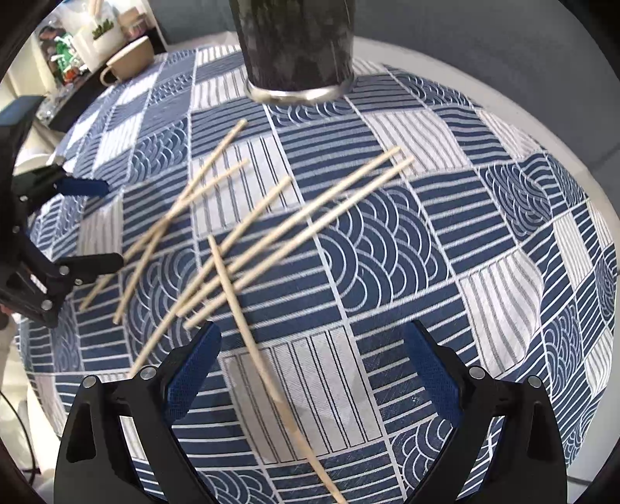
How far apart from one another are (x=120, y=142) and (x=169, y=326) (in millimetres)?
236

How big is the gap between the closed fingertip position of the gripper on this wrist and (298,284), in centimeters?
2.3

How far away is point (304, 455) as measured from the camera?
0.332 feet

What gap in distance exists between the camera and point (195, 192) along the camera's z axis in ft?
0.509

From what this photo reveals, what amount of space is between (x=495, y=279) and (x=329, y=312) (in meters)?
0.117

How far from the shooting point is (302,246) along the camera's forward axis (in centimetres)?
13.9

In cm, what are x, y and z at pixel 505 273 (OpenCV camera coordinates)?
(13.9, 1.1, 12.6)

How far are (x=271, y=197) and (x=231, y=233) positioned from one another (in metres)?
0.034

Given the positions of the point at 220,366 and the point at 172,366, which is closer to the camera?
the point at 172,366

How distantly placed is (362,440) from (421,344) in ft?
0.224

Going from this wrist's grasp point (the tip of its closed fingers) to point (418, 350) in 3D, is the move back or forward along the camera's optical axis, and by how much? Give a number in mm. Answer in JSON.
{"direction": "back", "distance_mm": 36}

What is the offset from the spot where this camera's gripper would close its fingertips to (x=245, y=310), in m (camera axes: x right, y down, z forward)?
(-0.037, -0.007, 0.000)

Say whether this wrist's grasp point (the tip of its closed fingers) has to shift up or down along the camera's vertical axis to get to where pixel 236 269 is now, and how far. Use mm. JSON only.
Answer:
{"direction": "up", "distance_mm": 30}

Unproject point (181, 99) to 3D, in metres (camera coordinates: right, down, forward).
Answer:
(-0.150, -0.186, 0.204)

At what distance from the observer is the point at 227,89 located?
201 mm

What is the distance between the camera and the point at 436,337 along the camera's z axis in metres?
0.119

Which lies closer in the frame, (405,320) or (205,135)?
(405,320)

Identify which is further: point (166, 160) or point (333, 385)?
point (166, 160)

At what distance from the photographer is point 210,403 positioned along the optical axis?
112mm

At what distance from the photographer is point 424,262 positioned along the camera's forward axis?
0.133 meters

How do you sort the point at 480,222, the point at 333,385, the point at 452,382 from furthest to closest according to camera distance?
the point at 480,222 > the point at 333,385 > the point at 452,382

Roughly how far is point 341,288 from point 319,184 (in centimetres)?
6.9

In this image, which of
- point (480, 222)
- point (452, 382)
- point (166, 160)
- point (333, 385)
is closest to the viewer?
point (452, 382)

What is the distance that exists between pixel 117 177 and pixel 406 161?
0.877 ft

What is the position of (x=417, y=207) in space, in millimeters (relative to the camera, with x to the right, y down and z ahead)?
(71, -33, 144)

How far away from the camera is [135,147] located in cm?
18.4

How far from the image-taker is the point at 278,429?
0.351ft
